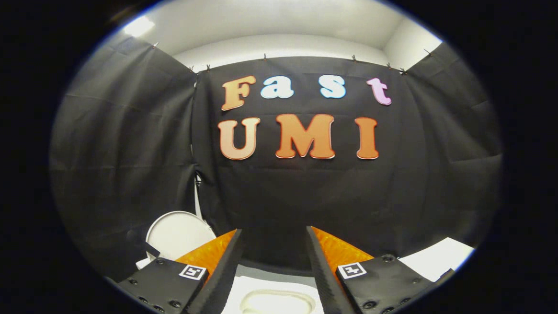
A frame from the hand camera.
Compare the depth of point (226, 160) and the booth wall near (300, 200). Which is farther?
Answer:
Point (226, 160)
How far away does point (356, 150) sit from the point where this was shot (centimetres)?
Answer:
~95.5 centimeters
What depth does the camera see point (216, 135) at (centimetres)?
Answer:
~123.6 centimeters
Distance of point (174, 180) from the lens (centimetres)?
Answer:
~102.5 centimeters
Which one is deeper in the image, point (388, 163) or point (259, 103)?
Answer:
Point (259, 103)
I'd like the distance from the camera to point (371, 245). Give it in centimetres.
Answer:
~86.4 centimeters
